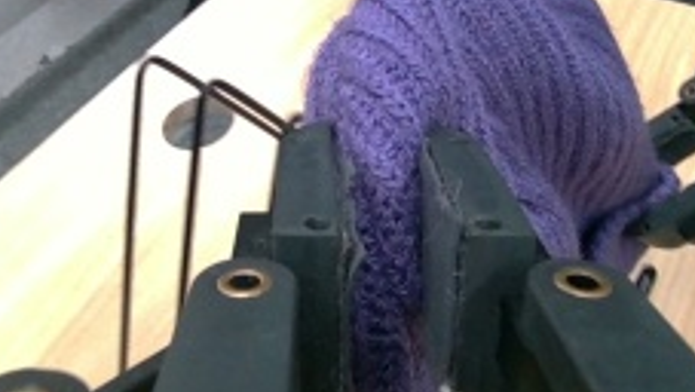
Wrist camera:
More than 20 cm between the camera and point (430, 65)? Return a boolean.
false
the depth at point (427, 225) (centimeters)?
9.3 cm.
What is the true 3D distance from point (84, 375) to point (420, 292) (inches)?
It comes to 11.4 in.
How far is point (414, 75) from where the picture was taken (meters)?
The camera is 0.111 m from point (414, 75).
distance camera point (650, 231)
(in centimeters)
Point (650, 231) sits about 24.6 cm away.
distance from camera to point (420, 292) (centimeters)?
About 9.5 cm.
